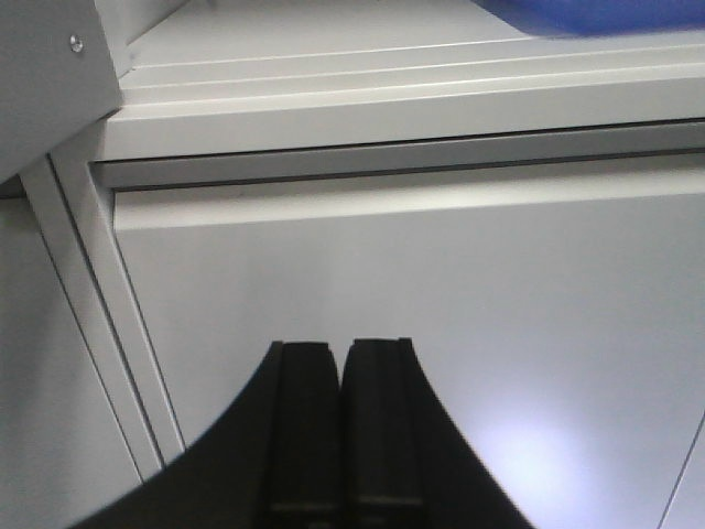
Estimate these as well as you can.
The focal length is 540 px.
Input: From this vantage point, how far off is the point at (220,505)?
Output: Roughly 0.064 m.
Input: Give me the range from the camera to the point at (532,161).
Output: The point at (532,161) sits about 0.321 m away.
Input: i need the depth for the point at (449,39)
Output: Somewhere near 0.373 m.
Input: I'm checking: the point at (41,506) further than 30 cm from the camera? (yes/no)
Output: yes
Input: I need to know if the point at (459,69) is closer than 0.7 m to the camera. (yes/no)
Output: yes
